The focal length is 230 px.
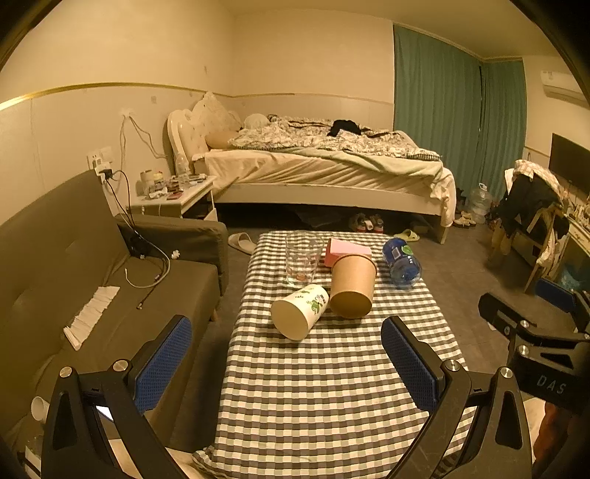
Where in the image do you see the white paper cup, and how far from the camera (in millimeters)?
[299, 310], 317 millimeters

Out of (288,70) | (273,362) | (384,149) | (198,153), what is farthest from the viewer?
(288,70)

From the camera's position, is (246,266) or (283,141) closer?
(246,266)

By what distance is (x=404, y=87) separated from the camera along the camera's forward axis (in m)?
2.095

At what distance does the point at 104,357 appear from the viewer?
451mm

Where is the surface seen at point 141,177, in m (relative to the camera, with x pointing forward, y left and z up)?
(1.044, 0.822, 0.425)

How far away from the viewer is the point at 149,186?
3.402 ft

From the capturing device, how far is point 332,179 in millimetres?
1427

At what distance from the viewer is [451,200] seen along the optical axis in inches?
53.20

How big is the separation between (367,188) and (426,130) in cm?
209.3

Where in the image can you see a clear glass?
(302, 264)

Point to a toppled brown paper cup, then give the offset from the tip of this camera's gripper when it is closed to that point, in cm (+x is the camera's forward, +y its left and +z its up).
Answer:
(353, 285), offset (21.8, -10.6, -1.8)

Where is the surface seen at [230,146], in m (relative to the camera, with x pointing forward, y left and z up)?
(1.522, 0.416, 0.794)

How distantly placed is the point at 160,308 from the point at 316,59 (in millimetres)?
3007

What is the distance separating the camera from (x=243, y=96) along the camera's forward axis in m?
2.341

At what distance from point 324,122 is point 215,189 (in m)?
1.381

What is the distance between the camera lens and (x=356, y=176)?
1.396 metres

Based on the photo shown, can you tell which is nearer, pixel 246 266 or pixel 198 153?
pixel 246 266

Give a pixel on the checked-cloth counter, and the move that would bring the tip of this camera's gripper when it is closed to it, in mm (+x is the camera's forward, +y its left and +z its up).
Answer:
[325, 386], offset (144, -54, -152)

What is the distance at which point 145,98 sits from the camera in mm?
955

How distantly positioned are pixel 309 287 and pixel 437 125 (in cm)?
336.6
